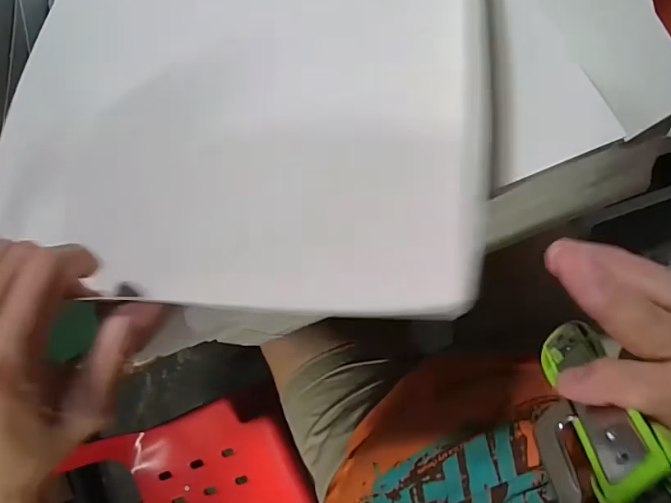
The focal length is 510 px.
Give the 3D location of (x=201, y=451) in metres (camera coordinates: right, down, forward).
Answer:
(-0.237, 0.330, 0.789)

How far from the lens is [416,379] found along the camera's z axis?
0.511m

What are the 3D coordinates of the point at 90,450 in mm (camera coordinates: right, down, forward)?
(-451, 339, 775)

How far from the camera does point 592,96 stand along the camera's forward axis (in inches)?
8.71

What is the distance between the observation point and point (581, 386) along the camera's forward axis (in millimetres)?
165

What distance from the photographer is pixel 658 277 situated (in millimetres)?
162

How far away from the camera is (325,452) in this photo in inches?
22.69

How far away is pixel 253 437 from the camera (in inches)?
29.46

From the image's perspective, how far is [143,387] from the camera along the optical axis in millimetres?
1306

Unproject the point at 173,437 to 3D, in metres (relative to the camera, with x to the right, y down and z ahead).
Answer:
(-0.293, 0.315, 0.810)

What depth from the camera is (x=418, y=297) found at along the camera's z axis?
0.609 feet

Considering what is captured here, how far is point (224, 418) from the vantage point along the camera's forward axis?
0.775 meters
